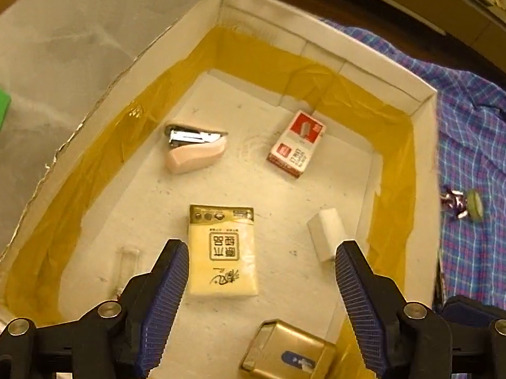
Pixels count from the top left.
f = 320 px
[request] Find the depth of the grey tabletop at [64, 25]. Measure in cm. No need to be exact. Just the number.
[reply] 35
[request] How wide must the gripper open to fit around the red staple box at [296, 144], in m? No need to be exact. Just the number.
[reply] 0.04
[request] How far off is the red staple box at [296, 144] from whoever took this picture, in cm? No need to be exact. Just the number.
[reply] 33
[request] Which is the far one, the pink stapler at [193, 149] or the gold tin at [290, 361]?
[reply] pink stapler
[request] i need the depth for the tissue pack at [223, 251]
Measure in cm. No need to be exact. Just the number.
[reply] 24
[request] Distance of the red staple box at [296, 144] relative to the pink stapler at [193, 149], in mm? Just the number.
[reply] 105
